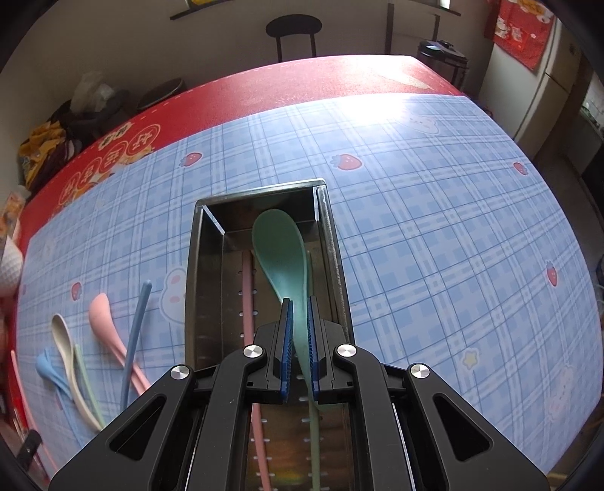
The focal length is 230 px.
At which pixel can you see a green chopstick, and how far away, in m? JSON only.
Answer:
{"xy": [313, 434], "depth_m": 0.119}

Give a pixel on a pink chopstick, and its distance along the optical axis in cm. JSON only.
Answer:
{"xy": [247, 298], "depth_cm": 16.5}

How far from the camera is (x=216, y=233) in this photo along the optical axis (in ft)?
0.572

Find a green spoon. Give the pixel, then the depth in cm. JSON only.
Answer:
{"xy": [281, 253], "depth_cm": 16.3}

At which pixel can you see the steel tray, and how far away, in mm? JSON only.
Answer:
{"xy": [192, 272], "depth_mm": 137}

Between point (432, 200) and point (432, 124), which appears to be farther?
point (432, 124)

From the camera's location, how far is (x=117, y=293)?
0.180m

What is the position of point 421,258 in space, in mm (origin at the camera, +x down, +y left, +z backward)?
(6, -98, -167)

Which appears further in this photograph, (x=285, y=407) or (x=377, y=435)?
(x=285, y=407)

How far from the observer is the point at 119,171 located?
0.265 metres

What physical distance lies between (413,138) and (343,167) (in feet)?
0.353

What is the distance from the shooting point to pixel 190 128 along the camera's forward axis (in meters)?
0.280

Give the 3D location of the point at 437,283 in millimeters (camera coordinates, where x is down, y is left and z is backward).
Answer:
(26, -108, -157)

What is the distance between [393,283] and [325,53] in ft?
3.962

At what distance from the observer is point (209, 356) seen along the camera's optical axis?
13.0 cm

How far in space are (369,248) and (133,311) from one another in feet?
0.705

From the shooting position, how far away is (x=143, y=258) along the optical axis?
193 millimetres

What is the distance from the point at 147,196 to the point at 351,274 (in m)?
0.240

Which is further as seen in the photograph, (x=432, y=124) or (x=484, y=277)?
(x=432, y=124)

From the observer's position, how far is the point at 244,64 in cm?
82.4

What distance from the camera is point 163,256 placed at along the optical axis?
7.52 inches
